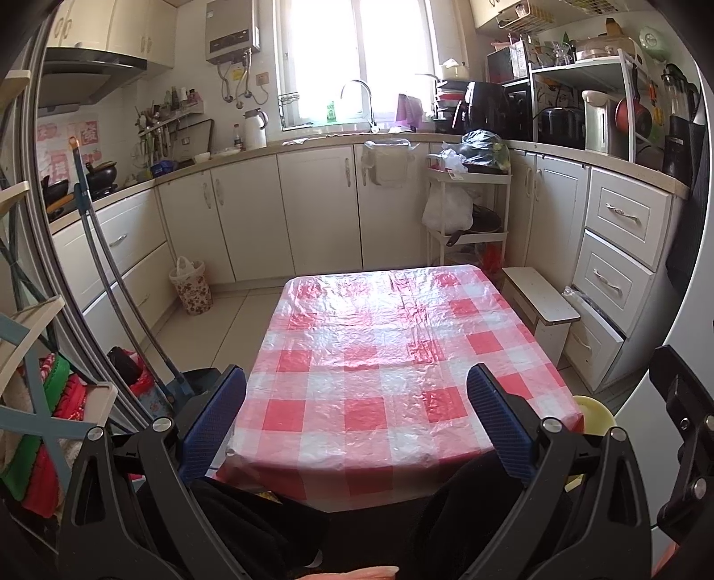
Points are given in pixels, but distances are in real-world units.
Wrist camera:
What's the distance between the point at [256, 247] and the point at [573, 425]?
roughly 147.0 centimeters
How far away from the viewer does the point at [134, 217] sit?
I'd estimate 101.2 centimeters.
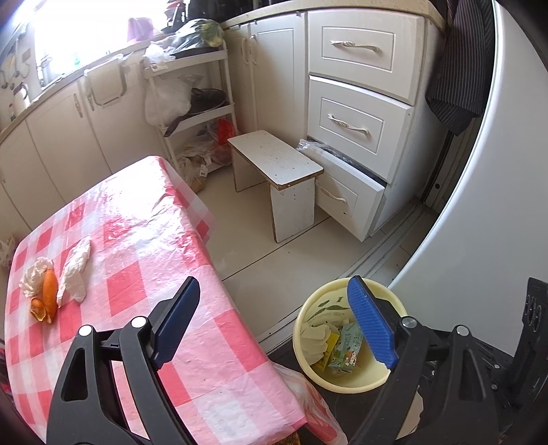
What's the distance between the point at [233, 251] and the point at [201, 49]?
roughly 82.7 centimeters
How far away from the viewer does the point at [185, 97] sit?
I'd estimate 70.9 centimeters.
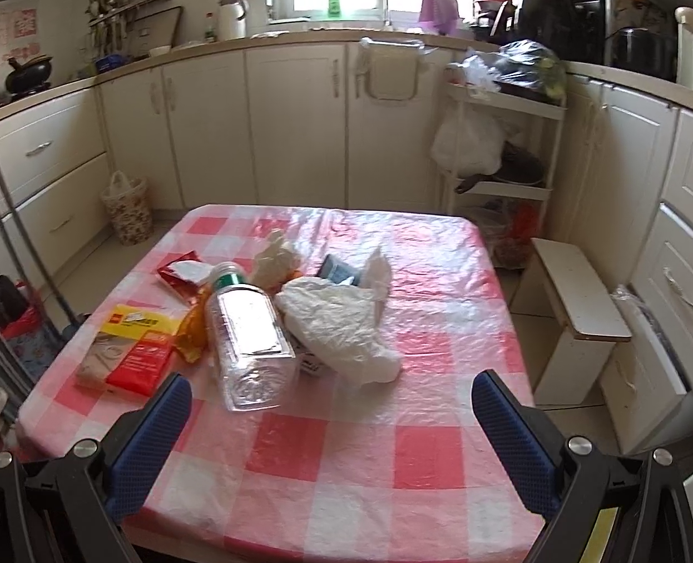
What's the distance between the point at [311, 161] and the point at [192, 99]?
roughly 54.4 centimeters
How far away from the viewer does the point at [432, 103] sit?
I'd estimate 102.2 centimeters.
